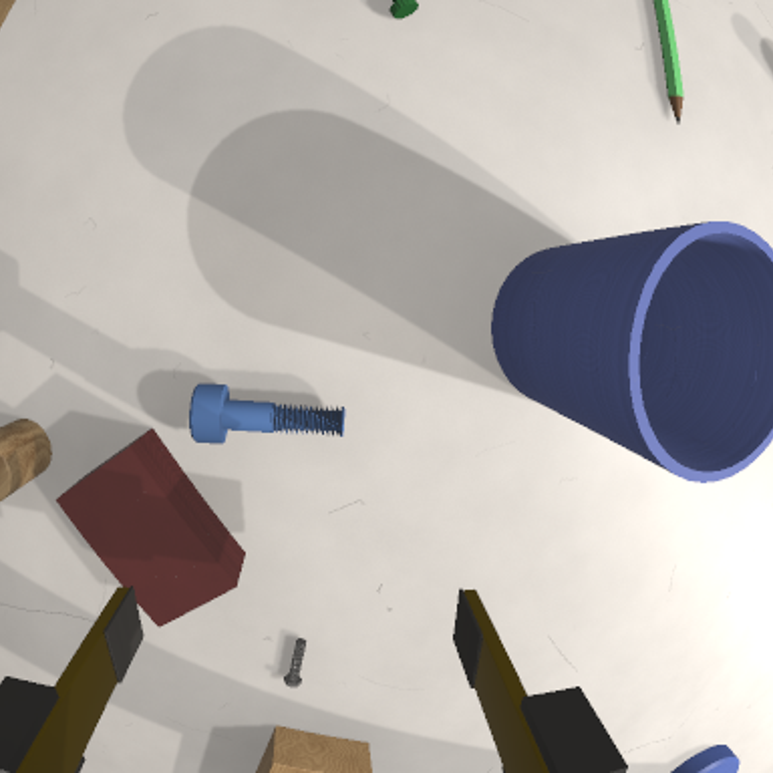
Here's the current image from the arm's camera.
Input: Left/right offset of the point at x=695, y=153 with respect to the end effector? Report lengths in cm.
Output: 19.0 centimeters right
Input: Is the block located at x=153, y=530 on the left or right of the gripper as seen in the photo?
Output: Left
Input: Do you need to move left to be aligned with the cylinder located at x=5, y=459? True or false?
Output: True
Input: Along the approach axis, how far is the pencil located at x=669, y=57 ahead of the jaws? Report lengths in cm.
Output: 6.4 centimeters
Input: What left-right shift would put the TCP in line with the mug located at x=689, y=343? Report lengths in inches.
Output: 5.7 inches right
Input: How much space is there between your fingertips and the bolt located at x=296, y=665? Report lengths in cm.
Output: 9.4 centimeters
